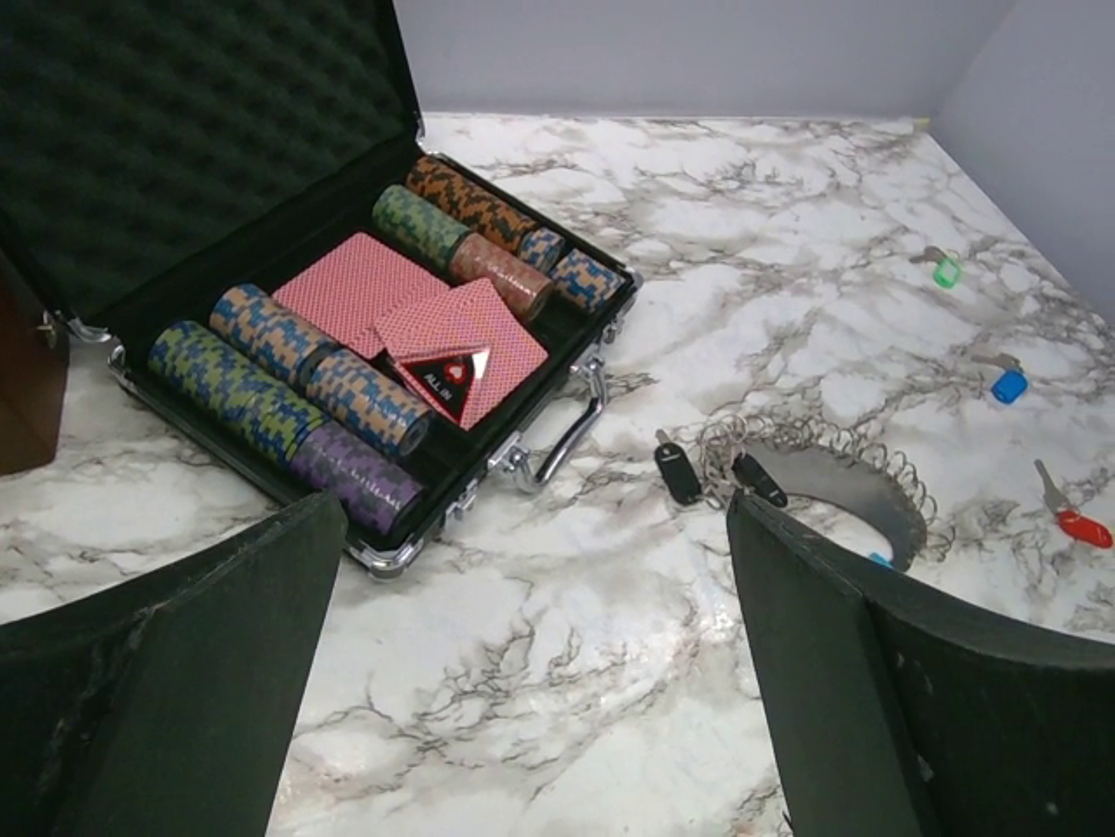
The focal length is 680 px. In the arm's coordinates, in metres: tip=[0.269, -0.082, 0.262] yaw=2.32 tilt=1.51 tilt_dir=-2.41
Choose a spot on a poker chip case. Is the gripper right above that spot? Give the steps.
Poker chip case: at (195, 149)
Going straight down, the gripper lands at: (431, 745)
Error right in the image ~ -0.185 m
Error up in the image ~ 0.303 m
Image right, in the arm's axes = (cos(yaw), sin(yaw)) = (cos(2.32), sin(2.32)) = (-0.681, 0.732)
Image up, in the arm's axes = (-sin(yaw), cos(yaw)) = (-0.732, -0.681)
Move = error right * image right + error up * image up = -0.185 * (-0.681, 0.732) + 0.303 * (-0.732, -0.681) = (-0.096, -0.342) m
Target = tip + move = (0.269, -0.082) + (-0.096, -0.342) = (0.173, -0.424) m
Length of the move = sqrt((-0.096)**2 + (-0.342)**2) = 0.355 m
Lined up (within 0.02 m)? 0.355 >= 0.02, so no
